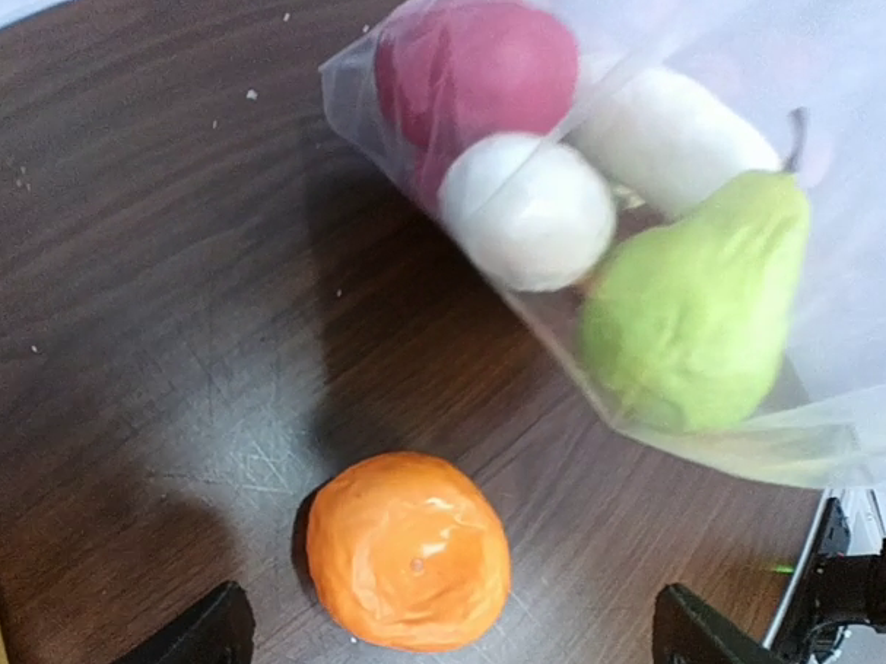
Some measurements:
What left/right and up/down correction puts the bag at column 732, row 313 dead ahead of the jaws?
Go 0.074 metres to the right and 0.052 metres up.
What left/right and up/down correction puts the pear at column 686, row 311 dead ahead of the jaws?
Go 0.062 metres to the right and 0.050 metres up.
would 0.1 metres of forward travel leave the gripper short of the pear at column 686, row 311
No.
How far ahead along the tool axis is the bag at column 732, row 313 from the TCP?
Around 0.048 metres to go.
